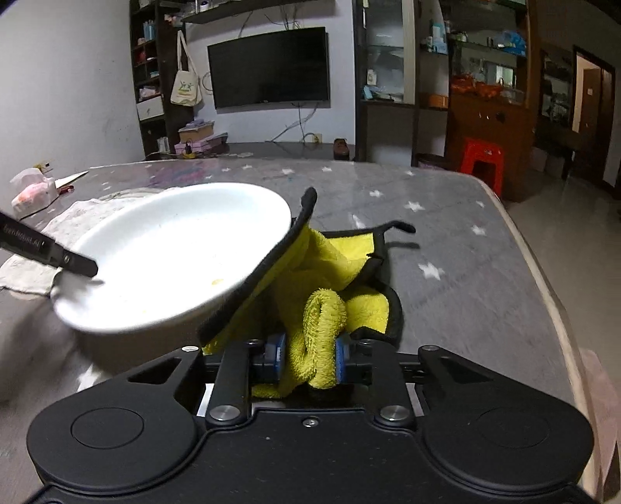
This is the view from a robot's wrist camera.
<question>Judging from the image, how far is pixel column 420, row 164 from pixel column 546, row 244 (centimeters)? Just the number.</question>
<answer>102.3</answer>
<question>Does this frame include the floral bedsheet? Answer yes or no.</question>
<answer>No.</answer>
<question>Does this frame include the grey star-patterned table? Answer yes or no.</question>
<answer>Yes.</answer>
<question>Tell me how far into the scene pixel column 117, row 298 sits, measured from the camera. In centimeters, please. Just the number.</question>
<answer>19.6</answer>
